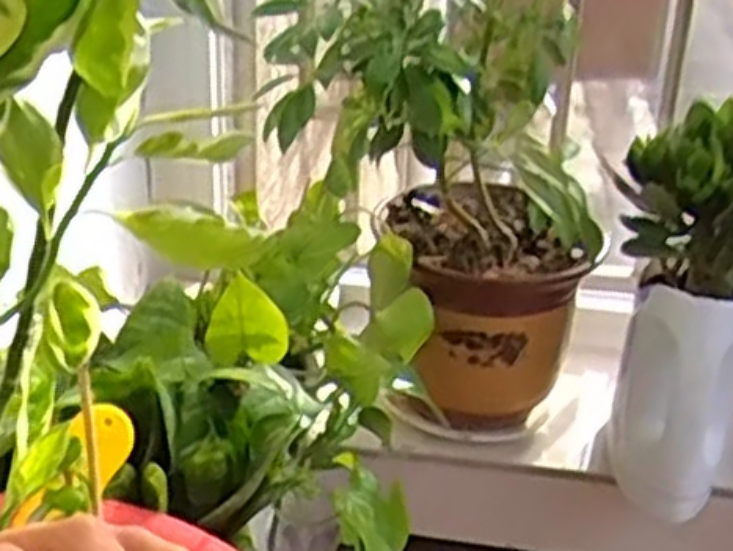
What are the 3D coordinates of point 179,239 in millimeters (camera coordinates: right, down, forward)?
(-57, -11, 330)

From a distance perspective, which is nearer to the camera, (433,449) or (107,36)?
(107,36)

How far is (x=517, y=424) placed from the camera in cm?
91.5

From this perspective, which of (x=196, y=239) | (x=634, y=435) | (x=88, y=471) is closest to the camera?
(x=196, y=239)

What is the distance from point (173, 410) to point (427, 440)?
1.297 ft

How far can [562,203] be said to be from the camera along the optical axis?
0.783m

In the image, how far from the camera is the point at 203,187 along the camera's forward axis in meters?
1.098

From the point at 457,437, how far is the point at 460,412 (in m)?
0.021

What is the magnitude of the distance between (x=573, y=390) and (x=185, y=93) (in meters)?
0.472

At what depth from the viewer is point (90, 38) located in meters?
0.303

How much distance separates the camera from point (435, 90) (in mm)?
739

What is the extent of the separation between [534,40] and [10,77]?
586mm

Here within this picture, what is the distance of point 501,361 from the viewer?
0.868 meters

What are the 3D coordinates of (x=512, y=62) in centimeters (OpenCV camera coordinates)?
(11.3, -16.5, 84.5)

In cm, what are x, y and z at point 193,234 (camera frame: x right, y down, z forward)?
(-5.3, -1.2, 33.0)

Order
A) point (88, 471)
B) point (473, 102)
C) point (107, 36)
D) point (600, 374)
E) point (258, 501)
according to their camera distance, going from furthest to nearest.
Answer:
point (600, 374) → point (473, 102) → point (258, 501) → point (88, 471) → point (107, 36)

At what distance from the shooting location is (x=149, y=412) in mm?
549

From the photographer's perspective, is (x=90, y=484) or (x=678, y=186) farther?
(x=678, y=186)

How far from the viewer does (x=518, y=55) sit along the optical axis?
839 millimetres

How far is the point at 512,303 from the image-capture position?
83.2cm

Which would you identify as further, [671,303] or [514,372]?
[514,372]

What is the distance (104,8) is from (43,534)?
0.159m

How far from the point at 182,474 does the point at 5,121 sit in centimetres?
28.9
